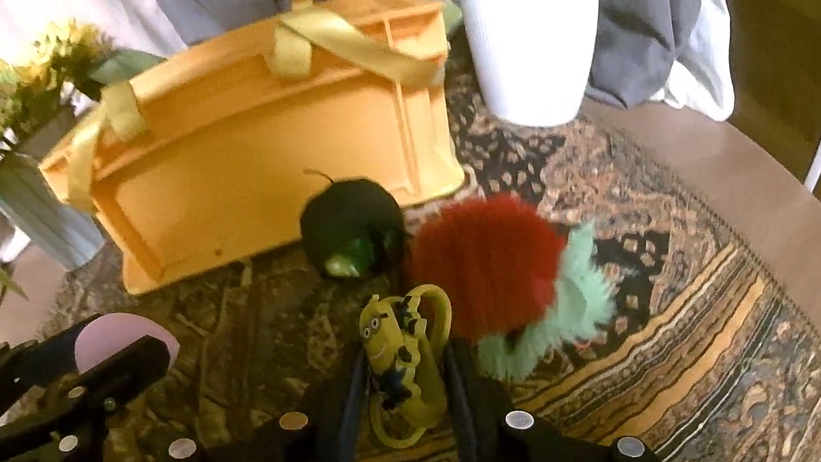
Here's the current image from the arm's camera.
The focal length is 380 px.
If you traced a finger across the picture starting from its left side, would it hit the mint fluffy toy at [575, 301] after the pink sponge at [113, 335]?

yes

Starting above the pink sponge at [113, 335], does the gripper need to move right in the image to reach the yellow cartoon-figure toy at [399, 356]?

yes

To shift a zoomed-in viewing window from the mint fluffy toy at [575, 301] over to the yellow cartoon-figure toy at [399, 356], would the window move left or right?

left

